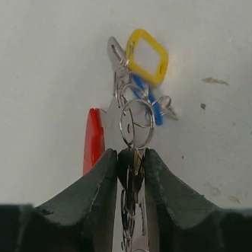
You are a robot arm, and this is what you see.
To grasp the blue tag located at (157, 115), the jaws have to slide right.
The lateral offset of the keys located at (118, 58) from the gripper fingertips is 1.1cm left.
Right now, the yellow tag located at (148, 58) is 7.1cm from the gripper tips.
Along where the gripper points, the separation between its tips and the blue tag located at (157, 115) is 4.3cm.
